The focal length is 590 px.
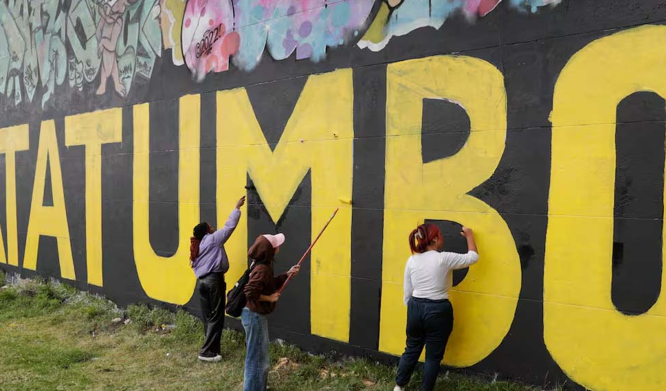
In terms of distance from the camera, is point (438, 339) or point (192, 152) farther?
point (192, 152)

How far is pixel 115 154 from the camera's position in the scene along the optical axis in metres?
9.42

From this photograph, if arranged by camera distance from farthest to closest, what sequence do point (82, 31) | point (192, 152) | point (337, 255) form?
point (82, 31) > point (192, 152) > point (337, 255)

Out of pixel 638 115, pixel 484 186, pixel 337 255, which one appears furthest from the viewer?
pixel 337 255

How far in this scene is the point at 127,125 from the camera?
917 cm

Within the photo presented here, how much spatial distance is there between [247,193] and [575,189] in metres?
4.00

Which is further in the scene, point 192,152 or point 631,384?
point 192,152

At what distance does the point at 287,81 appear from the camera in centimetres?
678

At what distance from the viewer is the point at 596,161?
4.51 meters

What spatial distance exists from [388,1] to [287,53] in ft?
4.84

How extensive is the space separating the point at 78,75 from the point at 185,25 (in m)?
3.19

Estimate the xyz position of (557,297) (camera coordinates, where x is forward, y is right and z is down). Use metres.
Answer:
(4.74, 1.82, 0.82)

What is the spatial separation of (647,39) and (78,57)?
9.08 metres

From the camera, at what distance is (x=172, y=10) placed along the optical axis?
8384 mm

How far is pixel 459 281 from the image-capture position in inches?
209

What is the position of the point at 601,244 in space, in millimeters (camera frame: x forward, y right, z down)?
(4505, 2069, 382)

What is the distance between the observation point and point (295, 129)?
22.0ft

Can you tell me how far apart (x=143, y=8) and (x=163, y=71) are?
1.18 metres

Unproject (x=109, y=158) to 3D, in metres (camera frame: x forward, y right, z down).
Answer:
(9.54, -3.56, -0.59)

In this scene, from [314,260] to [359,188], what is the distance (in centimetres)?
104

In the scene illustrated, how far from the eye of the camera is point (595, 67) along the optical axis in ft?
14.9

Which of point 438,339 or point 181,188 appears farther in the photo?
point 181,188

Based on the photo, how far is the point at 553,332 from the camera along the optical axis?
4.77 meters
